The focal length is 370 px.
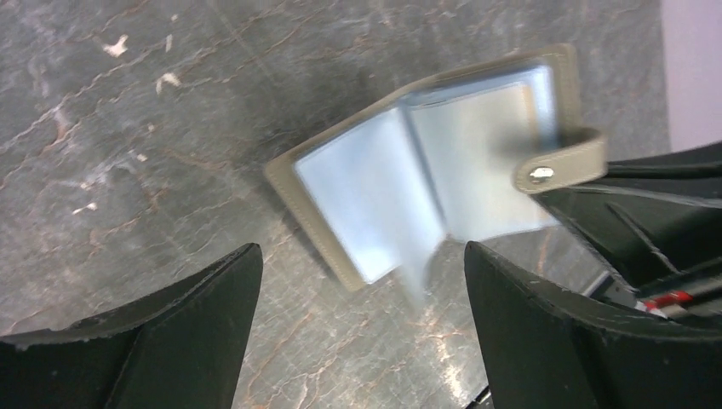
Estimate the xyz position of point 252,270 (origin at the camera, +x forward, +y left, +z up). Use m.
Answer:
(0.136, 0.042, -0.024)

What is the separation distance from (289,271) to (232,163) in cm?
7.4

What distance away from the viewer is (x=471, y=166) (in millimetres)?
186

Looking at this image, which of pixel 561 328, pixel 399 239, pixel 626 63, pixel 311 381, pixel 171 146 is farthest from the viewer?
pixel 626 63

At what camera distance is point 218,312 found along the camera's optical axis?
0.104m

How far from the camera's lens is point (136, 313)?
80mm

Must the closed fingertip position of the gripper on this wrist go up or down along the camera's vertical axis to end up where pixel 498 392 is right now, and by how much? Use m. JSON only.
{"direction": "down", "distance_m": 0.038}

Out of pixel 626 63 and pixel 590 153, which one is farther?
pixel 626 63

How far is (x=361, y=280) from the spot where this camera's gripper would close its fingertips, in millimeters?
86

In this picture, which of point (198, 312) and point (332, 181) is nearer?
point (198, 312)

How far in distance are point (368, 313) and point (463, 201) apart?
4.52 inches

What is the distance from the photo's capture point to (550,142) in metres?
0.171

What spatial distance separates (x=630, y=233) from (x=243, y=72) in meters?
0.224

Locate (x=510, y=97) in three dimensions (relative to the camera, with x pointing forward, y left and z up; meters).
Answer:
(0.161, -0.063, 0.048)

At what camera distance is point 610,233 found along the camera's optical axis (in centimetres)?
19.4

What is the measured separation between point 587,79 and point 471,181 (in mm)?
295

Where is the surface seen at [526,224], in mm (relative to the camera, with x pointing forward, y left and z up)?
(205, -89, -11)

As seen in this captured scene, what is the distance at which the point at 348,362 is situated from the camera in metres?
0.261

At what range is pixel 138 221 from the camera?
0.183 meters

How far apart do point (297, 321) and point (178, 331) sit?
0.525 ft

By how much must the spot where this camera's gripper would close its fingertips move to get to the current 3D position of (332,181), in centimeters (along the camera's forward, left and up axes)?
(3.8, 1.6, 3.1)

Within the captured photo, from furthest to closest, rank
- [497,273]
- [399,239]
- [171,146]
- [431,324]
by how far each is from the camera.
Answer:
[431,324]
[399,239]
[171,146]
[497,273]

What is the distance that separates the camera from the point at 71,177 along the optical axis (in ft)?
0.549

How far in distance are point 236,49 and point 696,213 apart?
0.246 m

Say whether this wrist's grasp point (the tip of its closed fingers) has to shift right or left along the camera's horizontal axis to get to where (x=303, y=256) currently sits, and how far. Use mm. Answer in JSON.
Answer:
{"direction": "left", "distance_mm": 38}

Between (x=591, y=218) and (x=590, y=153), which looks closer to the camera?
(x=590, y=153)

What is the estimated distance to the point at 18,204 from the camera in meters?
0.158
